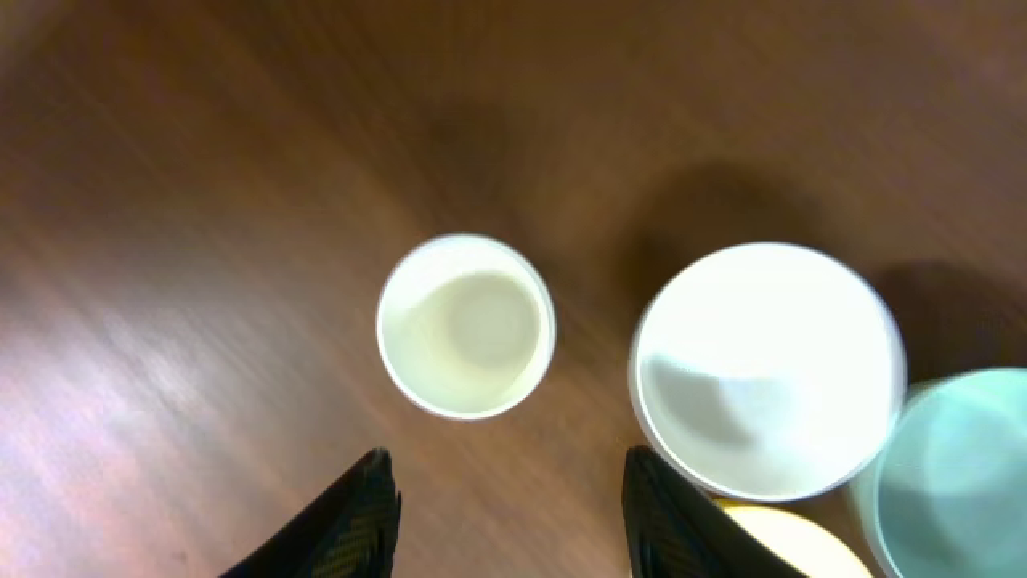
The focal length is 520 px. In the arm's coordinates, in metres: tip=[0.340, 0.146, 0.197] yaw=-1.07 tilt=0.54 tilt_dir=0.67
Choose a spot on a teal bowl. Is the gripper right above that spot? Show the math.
Teal bowl: pixel (939, 490)
Going straight down, the gripper lands at: (548, 377)
Offset right in the image ≈ 0.209 m
Offset up in the image ≈ -0.055 m
Image right, in the arm's axes = (cos(yaw), sin(yaw)) = (cos(-1.07), sin(-1.07)) = (0.480, -0.877)
Image up, in the arm's axes = (-sin(yaw), cos(yaw)) = (0.877, 0.480)
Move = offset right × image right + offset up × image up = 0.209 × (0.480, -0.877) + (-0.055) × (0.877, 0.480) = (0.052, -0.210) m
Goal = tip + move = (0.340, 0.146) + (0.052, -0.210) = (0.392, -0.064) m
Distance to move = √(0.052² + (-0.210)²) = 0.216 m
Lined up (within 0.02 m)? 0.216 ≥ 0.02, so no
